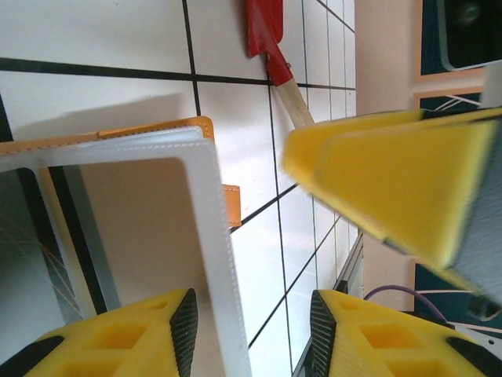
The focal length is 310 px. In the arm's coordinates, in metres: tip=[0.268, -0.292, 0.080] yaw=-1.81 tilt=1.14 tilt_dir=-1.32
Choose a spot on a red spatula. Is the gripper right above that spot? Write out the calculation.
Red spatula: pixel (263, 12)
Spot straight below the gripper: (99, 272)
Gap right in the picture ≈ 0.127 m
Gap up in the picture ≈ 0.165 m
Picture right, in the arm's axes = (cos(yaw), sin(yaw)) = (cos(-1.81), sin(-1.81)) = (-0.237, -0.972)
Picture up, in the arm's axes = (-sin(yaw), cos(yaw)) = (0.972, -0.237)
Move = gap right × picture right + gap up × picture up = 0.127 × (-0.237, -0.972) + 0.165 × (0.972, -0.237) = (0.130, -0.163) m
Goal = tip + move = (0.268, -0.292) + (0.130, -0.163) = (0.398, -0.455) m
Length of the move = √(0.130² + (-0.163)²) = 0.208 m
Lined up (within 0.02 m)? 0.208 ≥ 0.02, so no
